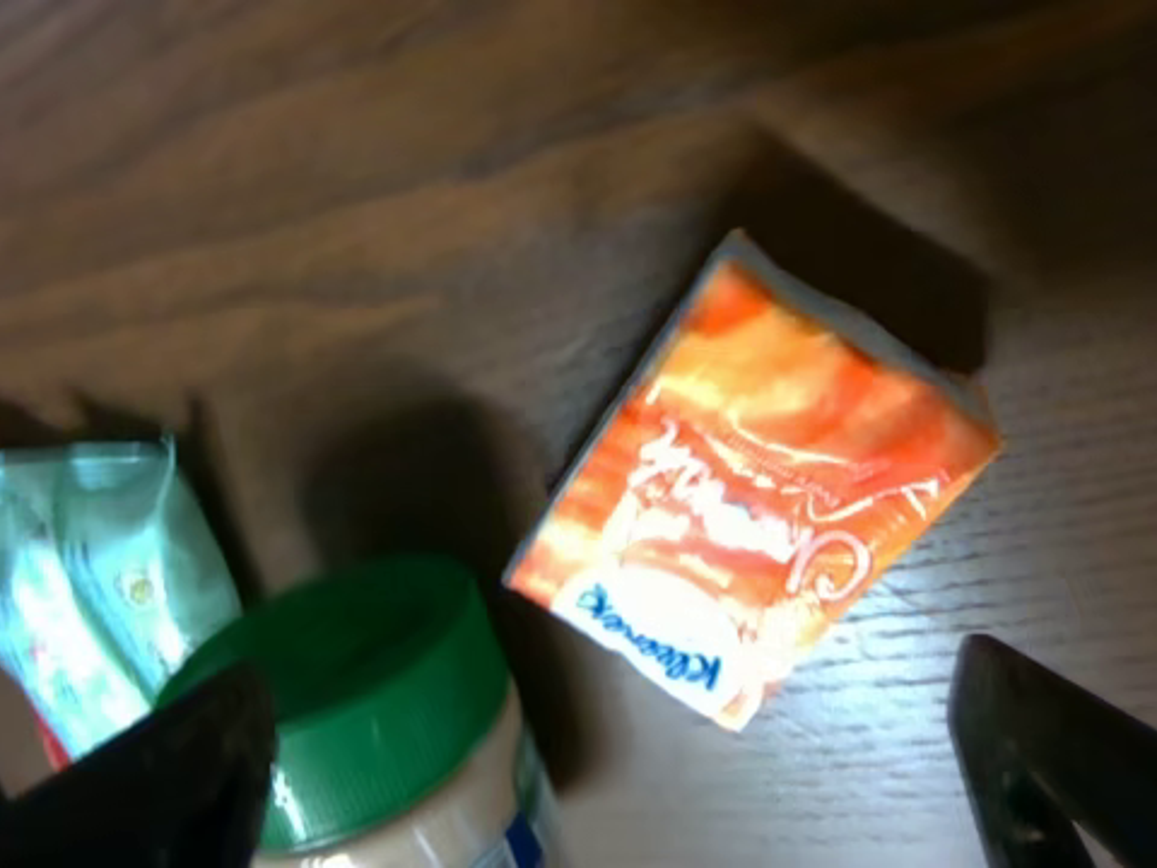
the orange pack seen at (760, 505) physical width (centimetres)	5.3
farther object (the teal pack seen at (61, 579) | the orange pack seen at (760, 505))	teal pack
